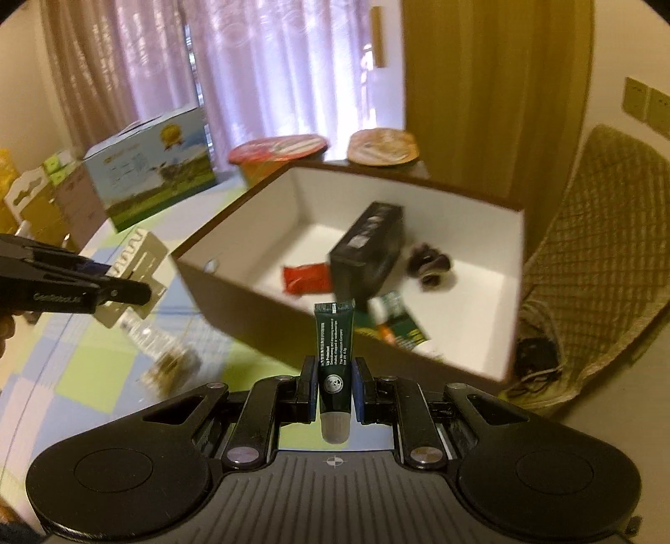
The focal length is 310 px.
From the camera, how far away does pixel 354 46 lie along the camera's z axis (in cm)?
105.1

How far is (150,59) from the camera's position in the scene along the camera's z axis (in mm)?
1027

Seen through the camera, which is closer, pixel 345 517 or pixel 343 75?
pixel 345 517

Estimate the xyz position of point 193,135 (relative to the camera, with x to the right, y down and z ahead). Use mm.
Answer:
(-299, -328, 562)

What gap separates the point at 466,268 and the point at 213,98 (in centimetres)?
144.7

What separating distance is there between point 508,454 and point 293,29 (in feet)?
5.00

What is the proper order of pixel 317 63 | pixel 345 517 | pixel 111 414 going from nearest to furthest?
1. pixel 345 517
2. pixel 111 414
3. pixel 317 63

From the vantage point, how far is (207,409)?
0.237ft

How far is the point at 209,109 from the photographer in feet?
4.18

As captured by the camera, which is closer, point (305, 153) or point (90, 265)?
point (90, 265)

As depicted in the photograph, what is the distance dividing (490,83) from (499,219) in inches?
17.20

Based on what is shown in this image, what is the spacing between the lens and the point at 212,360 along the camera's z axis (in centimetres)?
34.7

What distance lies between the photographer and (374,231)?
0.35 m

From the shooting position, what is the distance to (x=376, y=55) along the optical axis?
2.596ft

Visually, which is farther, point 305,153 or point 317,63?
point 317,63

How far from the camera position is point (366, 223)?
1.198 feet

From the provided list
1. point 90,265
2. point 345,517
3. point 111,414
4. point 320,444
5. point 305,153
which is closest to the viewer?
point 345,517

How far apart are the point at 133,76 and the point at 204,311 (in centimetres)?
158.7

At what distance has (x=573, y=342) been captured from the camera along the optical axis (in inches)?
22.90

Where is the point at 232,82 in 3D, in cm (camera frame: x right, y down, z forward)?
(-47.9, -98.7, 119.6)

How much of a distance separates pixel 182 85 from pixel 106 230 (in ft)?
3.34

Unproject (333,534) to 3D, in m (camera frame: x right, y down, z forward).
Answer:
(0.000, 0.037, 0.037)

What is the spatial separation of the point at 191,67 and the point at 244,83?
28.3 cm
